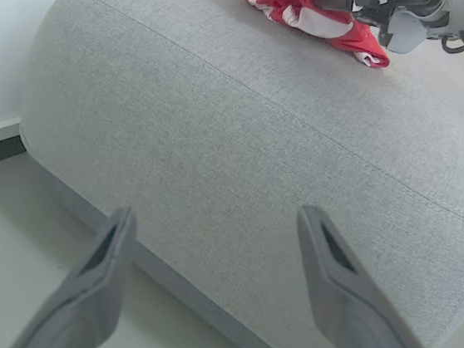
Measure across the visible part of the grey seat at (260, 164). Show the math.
Physical size ≈ 35.2 cm
Edges: (211, 322), (302, 33)
Size in pixels = √((302 − 211)² + (322 − 33)²) = 303 px
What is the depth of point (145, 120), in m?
0.42
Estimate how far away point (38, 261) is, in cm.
53.4
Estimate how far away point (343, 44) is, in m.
0.46
